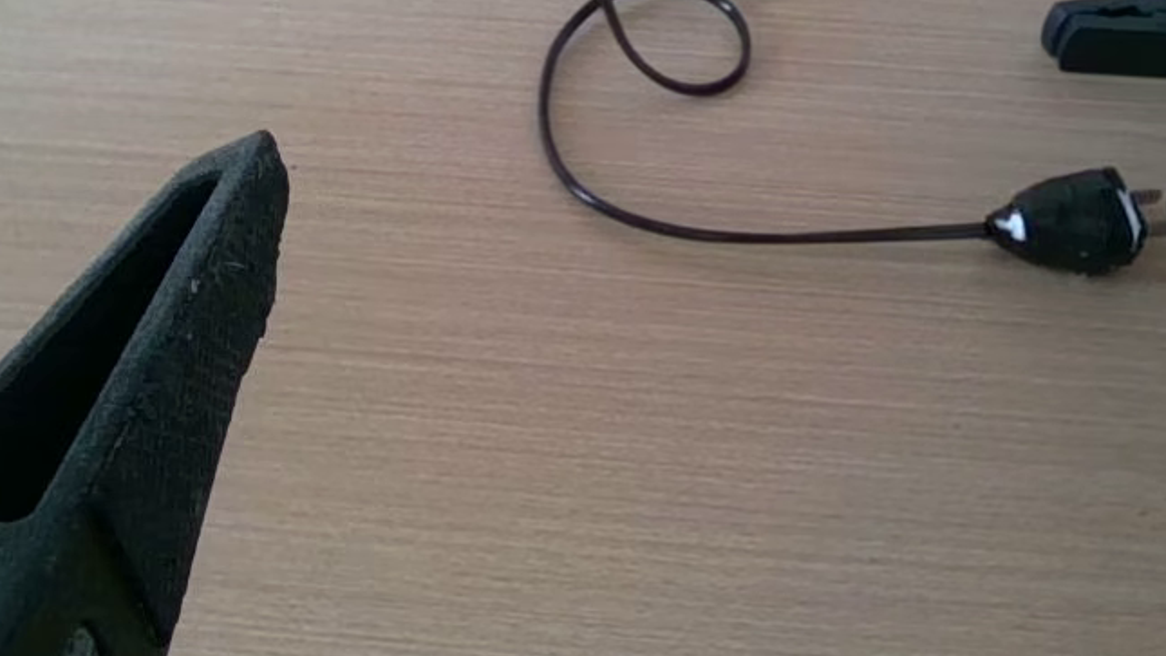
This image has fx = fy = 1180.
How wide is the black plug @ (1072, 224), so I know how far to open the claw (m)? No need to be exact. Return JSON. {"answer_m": 0.03}
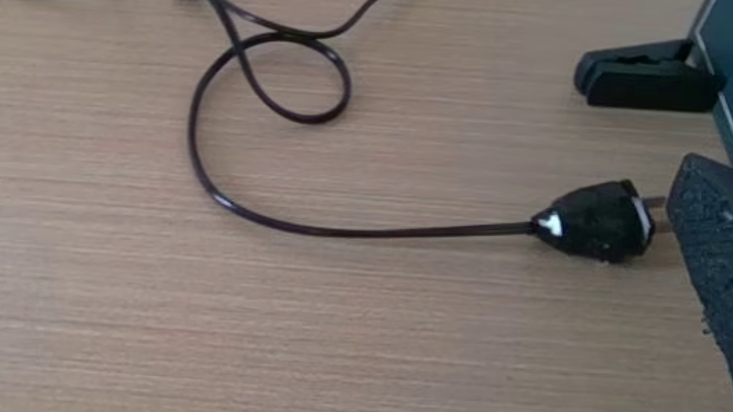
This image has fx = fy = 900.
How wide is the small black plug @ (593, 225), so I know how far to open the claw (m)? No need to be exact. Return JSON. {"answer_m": 0.03}
